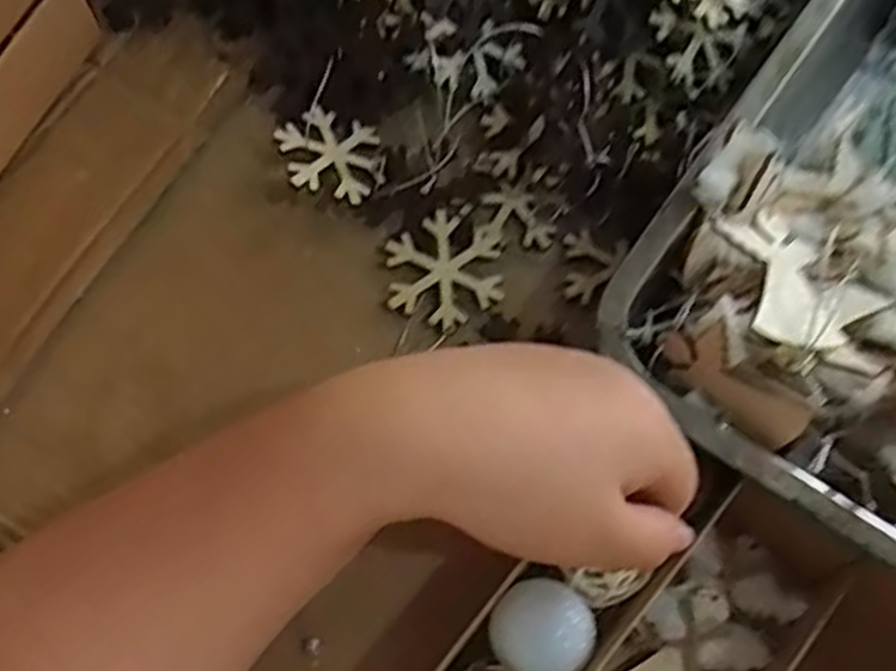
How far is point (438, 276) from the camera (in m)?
0.37
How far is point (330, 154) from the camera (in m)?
0.38
